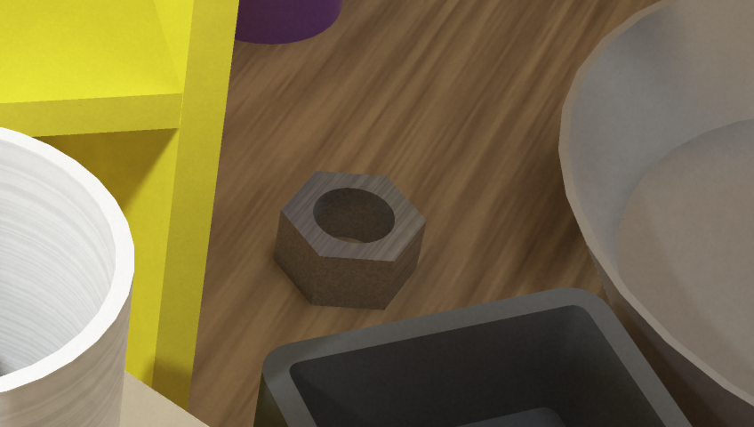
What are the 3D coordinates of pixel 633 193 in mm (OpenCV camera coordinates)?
(84, -7, 693)

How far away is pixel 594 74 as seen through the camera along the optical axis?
26.53 inches

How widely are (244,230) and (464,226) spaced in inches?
2.79

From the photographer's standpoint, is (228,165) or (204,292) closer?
(204,292)

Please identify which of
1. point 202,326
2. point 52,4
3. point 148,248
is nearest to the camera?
point 52,4

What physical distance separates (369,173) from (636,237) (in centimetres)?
8.8

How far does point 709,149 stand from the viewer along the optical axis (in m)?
0.716

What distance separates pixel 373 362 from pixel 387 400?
0.018 m

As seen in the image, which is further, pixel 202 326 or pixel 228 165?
pixel 228 165

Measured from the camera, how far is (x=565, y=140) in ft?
2.107

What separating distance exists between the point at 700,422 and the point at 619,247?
0.077 m

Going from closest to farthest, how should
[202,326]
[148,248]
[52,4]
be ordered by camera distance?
[52,4] < [148,248] < [202,326]

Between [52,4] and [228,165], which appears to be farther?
[228,165]

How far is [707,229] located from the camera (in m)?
0.685

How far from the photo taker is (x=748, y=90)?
73.0 centimetres

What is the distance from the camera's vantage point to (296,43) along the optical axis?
734mm

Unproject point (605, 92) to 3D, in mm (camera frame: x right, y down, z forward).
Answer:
(73, -39, 680)

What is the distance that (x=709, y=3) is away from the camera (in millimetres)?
716

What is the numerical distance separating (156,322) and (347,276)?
136 mm

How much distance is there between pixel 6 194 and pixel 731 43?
1.324 ft

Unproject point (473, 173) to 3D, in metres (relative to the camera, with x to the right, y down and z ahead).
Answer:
(0.032, -0.013, 0.696)

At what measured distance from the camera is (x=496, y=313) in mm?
582

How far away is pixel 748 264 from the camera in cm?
67.5
